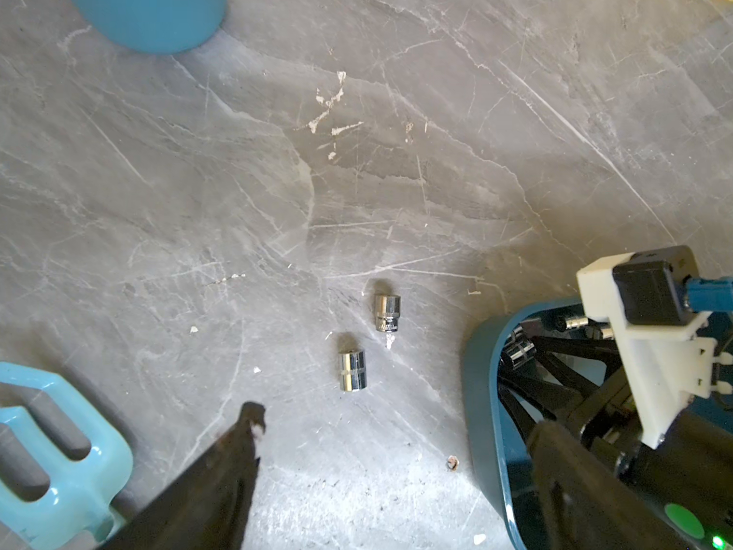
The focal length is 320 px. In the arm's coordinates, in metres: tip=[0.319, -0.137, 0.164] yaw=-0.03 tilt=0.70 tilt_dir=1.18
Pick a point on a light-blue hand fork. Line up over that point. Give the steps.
Light-blue hand fork: at (71, 510)
Going straight down, the gripper lands at: (331, 366)
Error right in the image ≈ -0.146 m
Error up in the image ≈ -0.067 m
Image right, in the arm's axes = (cos(yaw), sin(yaw)) = (cos(-0.03), sin(-0.03)) = (1.000, -0.030)
Image up, in the arm's axes = (-sin(yaw), cos(yaw)) = (0.030, 1.000)
Move = error right × image right + error up × image up = -0.146 × (1.000, -0.030) + (-0.067) × (0.030, 1.000) = (-0.148, -0.063) m
Target = tip + move = (0.319, -0.137) + (-0.148, -0.063) = (0.171, -0.200) m
Length of the move = √((-0.148)² + (-0.063)²) = 0.161 m
Lined up before the move (within 0.02 m)? 0.161 ≥ 0.02, so no
